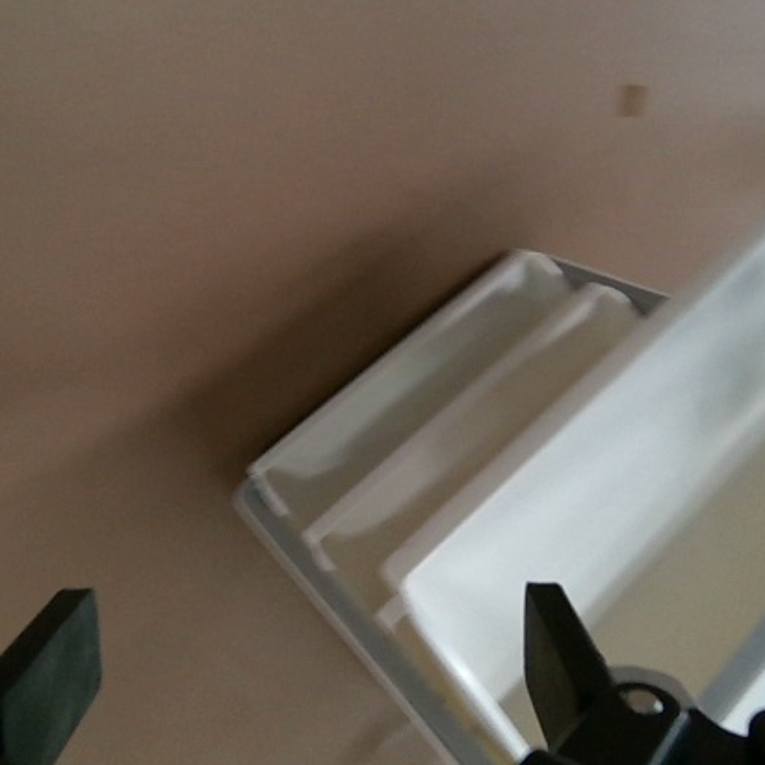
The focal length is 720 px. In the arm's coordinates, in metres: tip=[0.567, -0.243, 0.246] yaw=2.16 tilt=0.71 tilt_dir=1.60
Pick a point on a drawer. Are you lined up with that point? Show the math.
Drawer: pixel (725, 489)
Spot straight below the gripper: (32, 284)
Offset right in the picture ≈ 0.264 m
Offset up in the picture ≈ -0.112 m
Picture right, in the arm's axes = (cos(yaw), sin(yaw)) = (cos(2.16), sin(2.16)) = (-0.556, 0.831)
Picture up, in the arm's axes = (-sin(yaw), cos(yaw)) = (-0.831, -0.556)
Move = offset right · picture right + offset up · picture up = 0.264 · (-0.556, 0.831) + (-0.112) · (-0.831, -0.556) = (-0.054, 0.282) m
Goal = tip + move = (0.567, -0.243) + (-0.054, 0.282) = (0.513, 0.039) m
Length of the move = √((-0.054)² + 0.282²) = 0.287 m
Lined up (within 0.02 m)? 0.287 ≥ 0.02, so no
